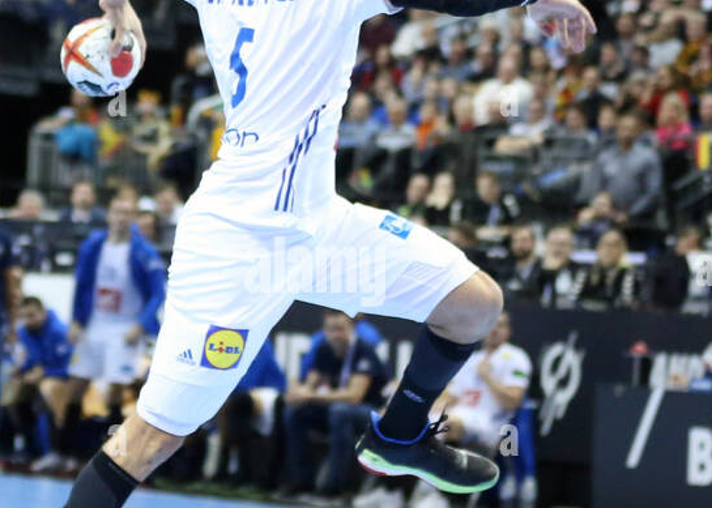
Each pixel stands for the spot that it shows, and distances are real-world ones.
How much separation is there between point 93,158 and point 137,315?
4895 millimetres

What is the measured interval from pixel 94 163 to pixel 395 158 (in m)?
3.84

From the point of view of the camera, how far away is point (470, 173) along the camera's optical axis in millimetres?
20209

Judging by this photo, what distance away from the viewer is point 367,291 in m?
7.19

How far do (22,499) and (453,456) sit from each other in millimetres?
9116

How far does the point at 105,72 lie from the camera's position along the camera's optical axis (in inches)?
293

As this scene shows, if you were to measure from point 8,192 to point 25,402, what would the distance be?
7.09m

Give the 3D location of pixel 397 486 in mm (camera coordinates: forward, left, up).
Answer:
(17804, -311, -1728)

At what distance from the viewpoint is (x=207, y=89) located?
24.9 meters

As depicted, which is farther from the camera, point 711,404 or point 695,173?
point 695,173

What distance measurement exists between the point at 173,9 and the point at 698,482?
1339 centimetres

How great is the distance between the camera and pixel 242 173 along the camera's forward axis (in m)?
7.20

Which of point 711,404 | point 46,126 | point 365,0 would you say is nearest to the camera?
point 365,0

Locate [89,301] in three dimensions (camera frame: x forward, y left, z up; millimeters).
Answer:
(18512, 2059, -363)

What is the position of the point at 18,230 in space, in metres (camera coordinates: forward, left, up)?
(20.94, 2.94, 0.21)

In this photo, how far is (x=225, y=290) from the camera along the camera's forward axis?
7116 mm

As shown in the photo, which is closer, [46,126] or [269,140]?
[269,140]

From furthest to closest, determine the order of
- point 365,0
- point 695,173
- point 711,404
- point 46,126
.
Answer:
point 46,126, point 695,173, point 711,404, point 365,0

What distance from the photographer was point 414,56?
23.2m

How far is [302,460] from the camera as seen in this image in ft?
59.2

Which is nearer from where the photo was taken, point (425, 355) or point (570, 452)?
point (425, 355)

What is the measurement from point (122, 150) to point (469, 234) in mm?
5243

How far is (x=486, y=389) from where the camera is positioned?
1696 centimetres
